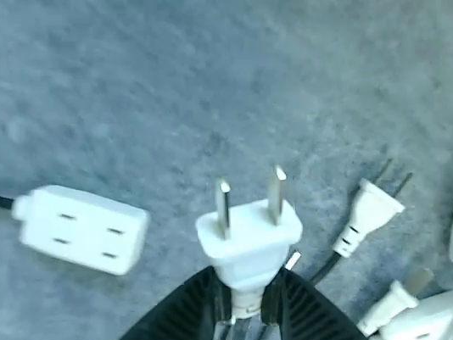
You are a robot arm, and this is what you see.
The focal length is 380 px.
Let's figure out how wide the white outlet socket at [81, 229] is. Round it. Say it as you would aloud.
Three centimetres.
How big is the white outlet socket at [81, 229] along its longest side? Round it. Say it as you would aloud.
Six centimetres.
